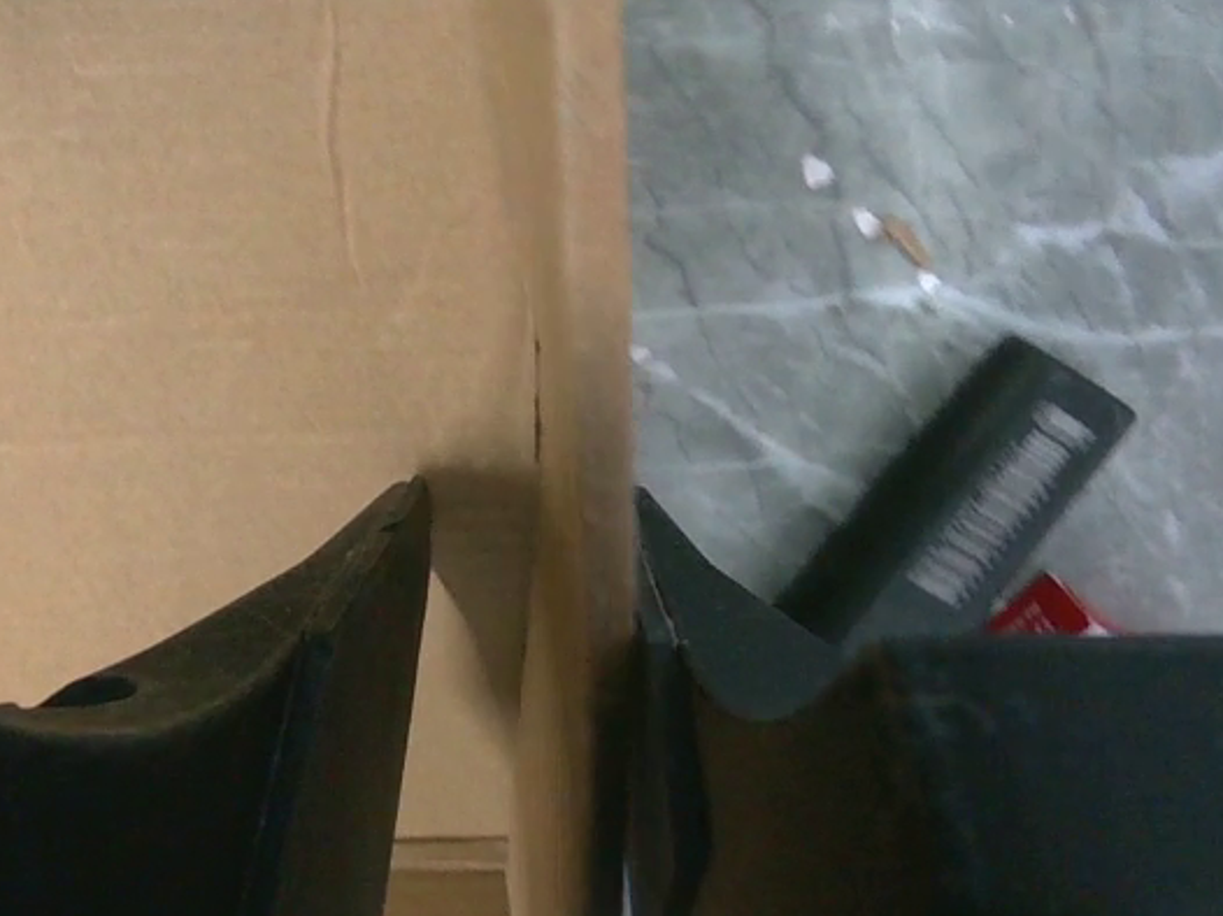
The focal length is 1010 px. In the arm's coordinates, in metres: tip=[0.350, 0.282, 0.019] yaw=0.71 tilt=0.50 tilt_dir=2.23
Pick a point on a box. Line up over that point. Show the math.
Box: at (91, 187)
Going straight down, the gripper lands at: (519, 484)
Offset right in the picture ≈ -0.057 m
Offset up in the picture ≈ 0.047 m
Picture right, in the arm's axes = (cos(yaw), sin(yaw)) = (cos(0.71), sin(0.71)) = (0.758, 0.652)
Picture up, in the arm's axes = (-sin(yaw), cos(yaw)) = (-0.652, 0.758)
Move = offset right · picture right + offset up · picture up = -0.057 · (0.758, 0.652) + 0.047 · (-0.652, 0.758) = (-0.074, -0.002) m
Target = tip + move = (0.350, 0.282) + (-0.074, -0.002) = (0.276, 0.280) m
Length of the move = √((-0.074)² + (-0.002)²) = 0.074 m
Lined up to begin with (within 0.02 m)? 0.074 ≥ 0.02, so no
